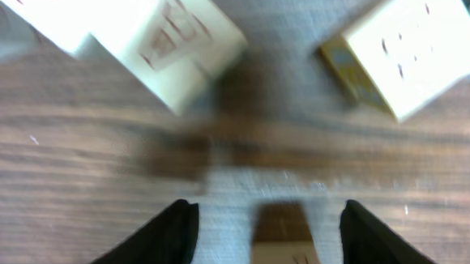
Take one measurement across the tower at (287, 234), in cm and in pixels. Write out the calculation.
Actual span ~ 2.6 cm
Opposite edges: (253, 234), (311, 234)
Span in pixels = 311 - 253 = 58 px
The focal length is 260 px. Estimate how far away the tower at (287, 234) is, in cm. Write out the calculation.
Depth = focal length * actual span / span in pixels = 260 * 2.6 / 58 = 11.7 cm
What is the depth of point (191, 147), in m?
0.107
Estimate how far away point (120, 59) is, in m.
0.071
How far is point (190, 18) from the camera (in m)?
0.069
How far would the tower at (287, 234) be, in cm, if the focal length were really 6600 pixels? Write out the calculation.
Depth = focal length * actual span / span in pixels = 6600 * 2.6 / 58 = 295.9 cm
